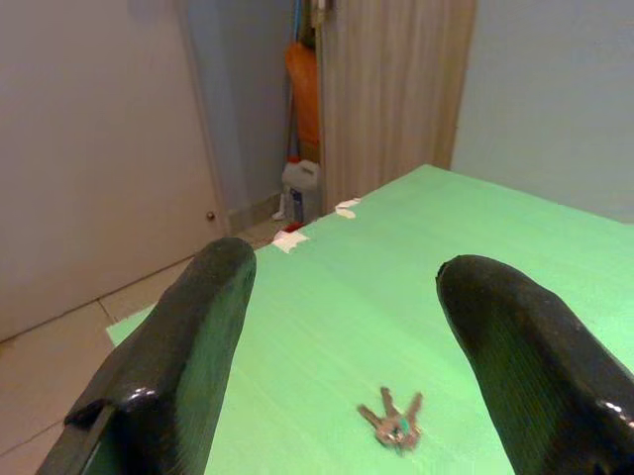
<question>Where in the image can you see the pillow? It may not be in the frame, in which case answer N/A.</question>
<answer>N/A</answer>
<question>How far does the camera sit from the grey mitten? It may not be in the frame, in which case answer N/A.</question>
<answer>N/A</answer>
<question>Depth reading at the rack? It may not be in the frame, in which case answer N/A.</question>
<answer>N/A</answer>
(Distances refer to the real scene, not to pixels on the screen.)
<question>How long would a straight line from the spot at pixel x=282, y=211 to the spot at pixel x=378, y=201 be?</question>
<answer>Approximately 77.8 cm</answer>
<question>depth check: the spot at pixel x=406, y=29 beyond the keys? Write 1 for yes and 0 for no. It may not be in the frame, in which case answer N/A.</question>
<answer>1</answer>
